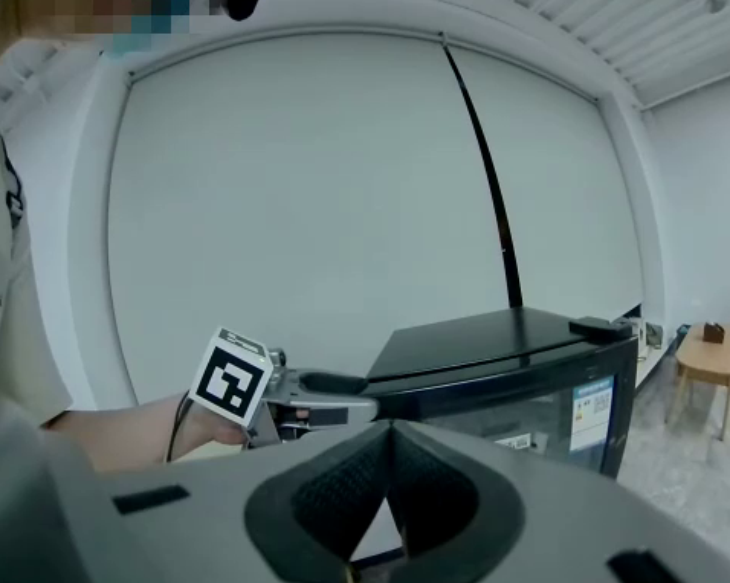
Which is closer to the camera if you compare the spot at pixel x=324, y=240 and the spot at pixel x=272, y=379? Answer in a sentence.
Of the spot at pixel x=324, y=240 and the spot at pixel x=272, y=379, the camera is closer to the spot at pixel x=272, y=379.
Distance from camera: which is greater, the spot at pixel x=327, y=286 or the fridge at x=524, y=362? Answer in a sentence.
Between the spot at pixel x=327, y=286 and the fridge at x=524, y=362, the more distant from the lens is the spot at pixel x=327, y=286.
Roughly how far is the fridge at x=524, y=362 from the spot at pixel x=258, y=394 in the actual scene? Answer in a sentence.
The spot at pixel x=258, y=394 lies at a distance from the fridge at x=524, y=362 of about 30.3 cm.
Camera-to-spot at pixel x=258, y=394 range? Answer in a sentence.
The spot at pixel x=258, y=394 lies at roughly 19.8 cm from the camera.
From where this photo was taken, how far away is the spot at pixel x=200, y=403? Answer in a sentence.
The camera is separated from the spot at pixel x=200, y=403 by 18.4 cm.
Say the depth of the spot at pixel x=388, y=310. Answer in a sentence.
Seen from the camera, the spot at pixel x=388, y=310 lies at a depth of 90.4 cm.
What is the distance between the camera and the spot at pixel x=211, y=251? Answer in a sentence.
As far as I can tell, the spot at pixel x=211, y=251 is 80.7 cm from the camera.
